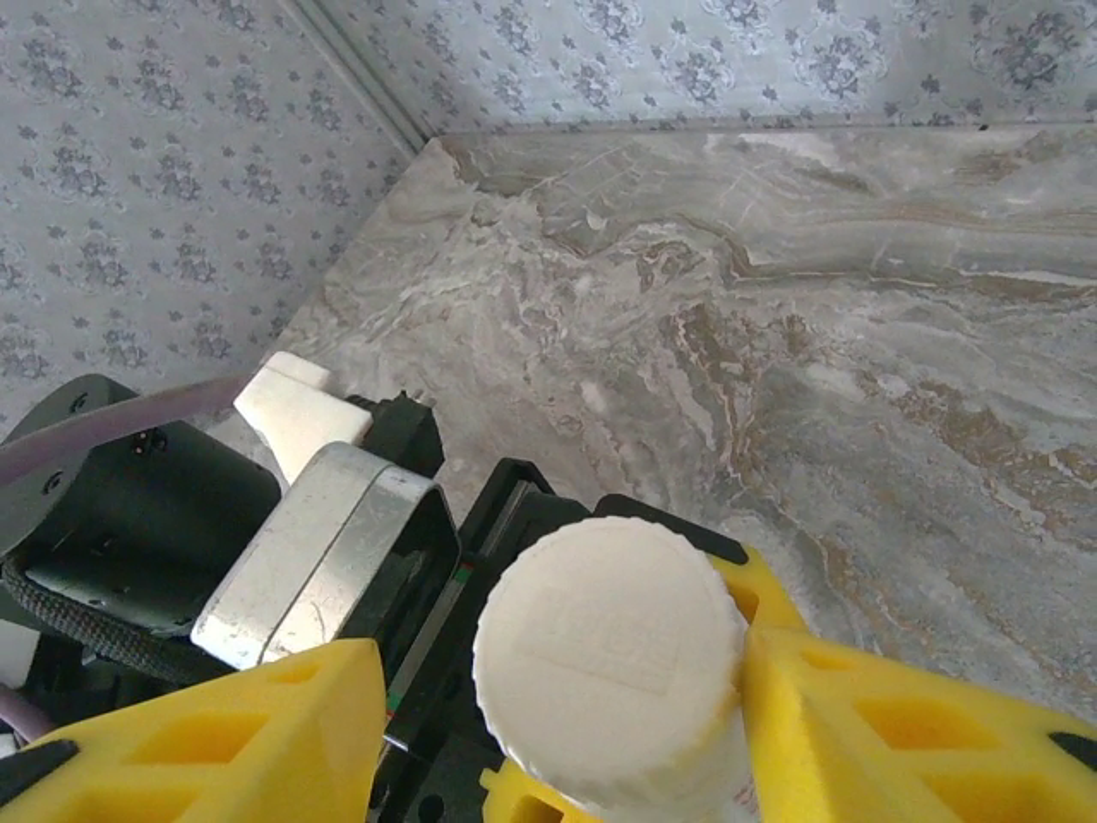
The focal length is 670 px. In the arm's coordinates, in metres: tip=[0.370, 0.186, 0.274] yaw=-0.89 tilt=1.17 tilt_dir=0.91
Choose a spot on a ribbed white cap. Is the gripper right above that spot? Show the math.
Ribbed white cap: pixel (607, 650)
Going straight down, the gripper lands at: (558, 665)
Gap right in the image ≈ 0.010 m
Gap up in the image ≈ -0.002 m
Image right, in the arm's axes = (cos(yaw), sin(yaw)) = (cos(-0.89), sin(-0.89)) = (0.629, -0.777)
Image up, in the arm's axes = (-sin(yaw), cos(yaw)) = (0.777, 0.629)
Move = gap right * image right + gap up * image up = 0.010 * (0.629, -0.777) + (-0.002) * (0.777, 0.629) = (0.005, -0.009) m
Goal = tip + move = (0.370, 0.186) + (0.005, -0.009) = (0.375, 0.177) m
Length of the move = sqrt(0.005^2 + (-0.009)^2) = 0.010 m
Lined up (within 0.02 m)? 0.010 < 0.02, so yes
